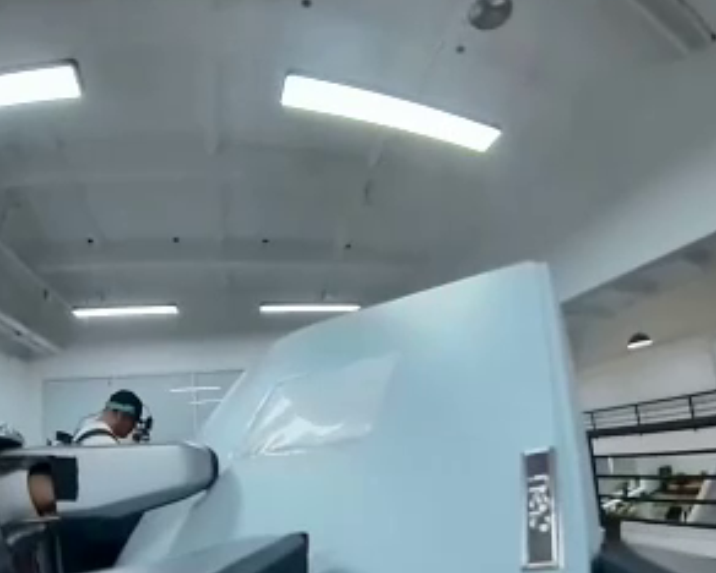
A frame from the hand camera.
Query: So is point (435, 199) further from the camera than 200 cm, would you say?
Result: Yes
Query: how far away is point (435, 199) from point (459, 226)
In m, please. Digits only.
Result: 0.698
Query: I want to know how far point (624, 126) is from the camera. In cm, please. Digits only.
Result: 247.5
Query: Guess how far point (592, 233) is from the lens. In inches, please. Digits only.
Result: 109.1
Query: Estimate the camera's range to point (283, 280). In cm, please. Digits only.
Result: 578.3
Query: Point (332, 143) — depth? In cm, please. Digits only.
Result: 349.0
